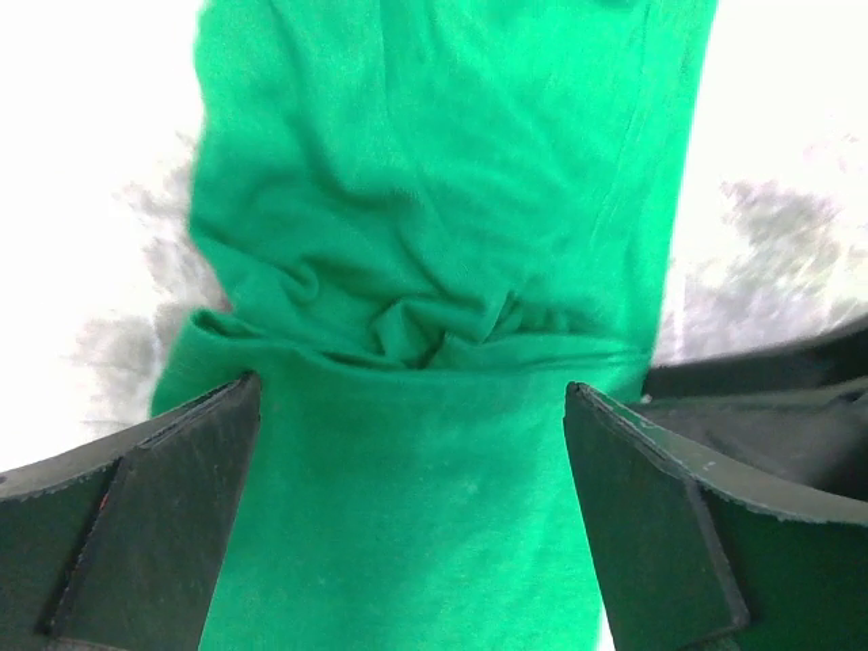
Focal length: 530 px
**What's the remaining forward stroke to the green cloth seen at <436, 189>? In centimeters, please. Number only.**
7.8

